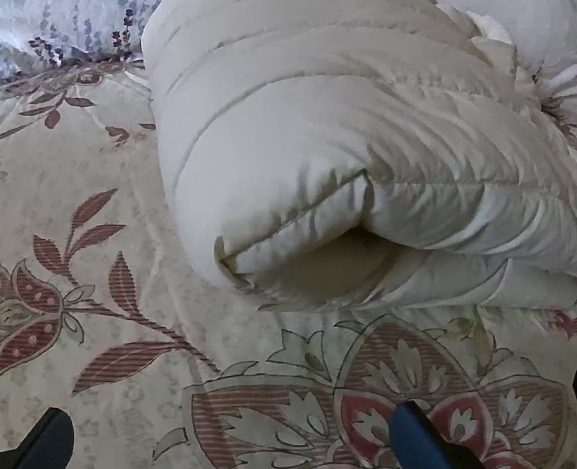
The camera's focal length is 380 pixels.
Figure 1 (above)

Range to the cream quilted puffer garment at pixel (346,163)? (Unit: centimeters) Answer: 8.9 cm
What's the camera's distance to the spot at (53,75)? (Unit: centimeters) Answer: 31.7 cm
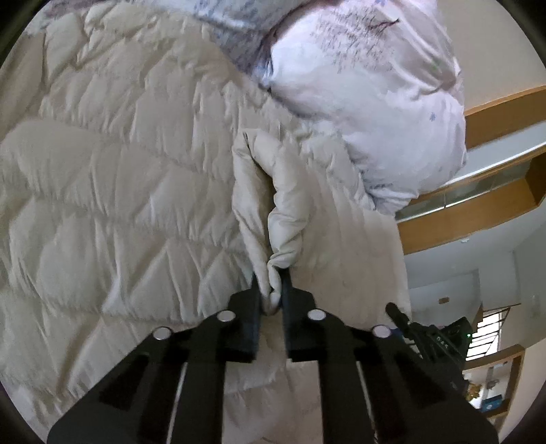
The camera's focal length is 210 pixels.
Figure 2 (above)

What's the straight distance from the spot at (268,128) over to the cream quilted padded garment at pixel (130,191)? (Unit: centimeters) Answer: 13.5 cm
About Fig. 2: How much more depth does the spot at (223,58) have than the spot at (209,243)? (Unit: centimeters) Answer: 3.9 cm
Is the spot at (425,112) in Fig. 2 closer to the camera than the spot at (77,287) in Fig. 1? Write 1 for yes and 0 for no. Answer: 0
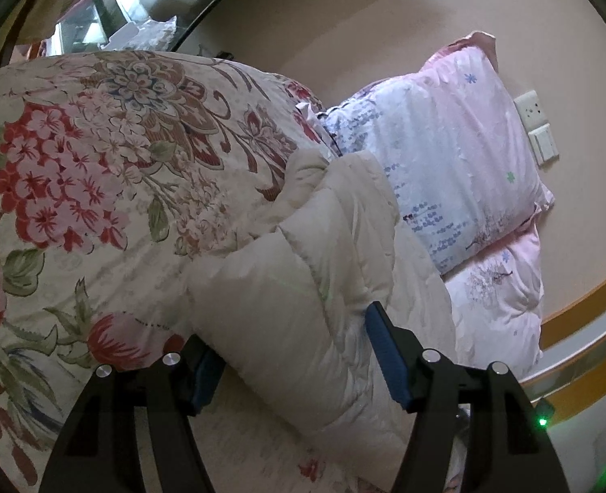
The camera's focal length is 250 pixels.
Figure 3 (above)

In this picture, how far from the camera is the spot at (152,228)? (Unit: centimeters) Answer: 10.3 cm
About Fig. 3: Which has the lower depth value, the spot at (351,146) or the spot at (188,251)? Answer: the spot at (188,251)
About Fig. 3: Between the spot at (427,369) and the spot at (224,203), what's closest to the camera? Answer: the spot at (427,369)
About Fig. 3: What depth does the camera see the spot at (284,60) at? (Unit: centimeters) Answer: 49.0 cm
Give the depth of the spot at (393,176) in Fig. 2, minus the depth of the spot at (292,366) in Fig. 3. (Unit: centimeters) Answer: 24.1 cm
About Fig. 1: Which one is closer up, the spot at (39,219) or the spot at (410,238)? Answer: the spot at (410,238)
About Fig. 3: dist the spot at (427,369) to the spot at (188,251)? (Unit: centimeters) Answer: 11.7 cm
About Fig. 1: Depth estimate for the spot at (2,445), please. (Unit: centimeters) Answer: 9.5 cm
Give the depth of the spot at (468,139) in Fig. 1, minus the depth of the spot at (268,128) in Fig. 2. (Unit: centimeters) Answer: -7.2 cm
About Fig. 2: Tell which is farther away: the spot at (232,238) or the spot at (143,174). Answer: the spot at (232,238)
